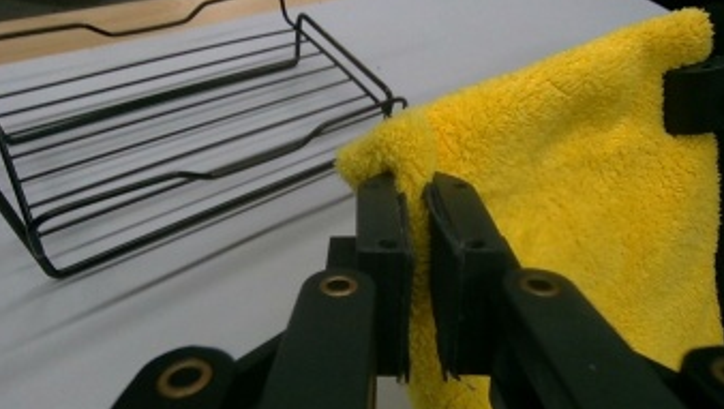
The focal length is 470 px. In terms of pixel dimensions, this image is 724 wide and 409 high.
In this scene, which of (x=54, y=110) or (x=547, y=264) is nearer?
(x=547, y=264)

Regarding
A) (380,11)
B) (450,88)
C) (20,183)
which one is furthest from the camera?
(380,11)

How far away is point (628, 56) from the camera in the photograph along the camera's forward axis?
0.473 feet

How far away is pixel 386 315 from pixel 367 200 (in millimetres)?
24

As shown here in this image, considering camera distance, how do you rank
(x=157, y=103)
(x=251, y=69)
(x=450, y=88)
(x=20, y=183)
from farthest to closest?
(x=450, y=88) → (x=251, y=69) → (x=157, y=103) → (x=20, y=183)

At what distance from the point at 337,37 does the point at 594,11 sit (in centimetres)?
31.7

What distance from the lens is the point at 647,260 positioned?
157 millimetres

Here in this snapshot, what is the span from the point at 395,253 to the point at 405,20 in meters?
0.405

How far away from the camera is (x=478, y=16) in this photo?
18.33 inches

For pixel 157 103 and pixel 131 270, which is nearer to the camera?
pixel 131 270

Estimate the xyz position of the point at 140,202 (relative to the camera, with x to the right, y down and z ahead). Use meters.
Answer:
(-0.122, -0.001, 0.256)

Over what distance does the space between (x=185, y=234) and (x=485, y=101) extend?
183 mm

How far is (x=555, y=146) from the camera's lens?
0.140 m

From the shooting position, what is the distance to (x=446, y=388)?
97 mm

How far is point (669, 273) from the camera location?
6.27 inches

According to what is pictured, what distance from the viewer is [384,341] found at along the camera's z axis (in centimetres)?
8.2

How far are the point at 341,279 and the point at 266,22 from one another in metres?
0.375

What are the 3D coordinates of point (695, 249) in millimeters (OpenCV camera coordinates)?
(116, 16, 160)

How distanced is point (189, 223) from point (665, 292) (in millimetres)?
218

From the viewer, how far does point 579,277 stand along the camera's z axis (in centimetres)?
15.0

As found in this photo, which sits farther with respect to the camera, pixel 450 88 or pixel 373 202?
pixel 450 88

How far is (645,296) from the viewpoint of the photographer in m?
0.159

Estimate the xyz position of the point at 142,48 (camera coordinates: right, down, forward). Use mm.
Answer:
(-167, -119, 349)
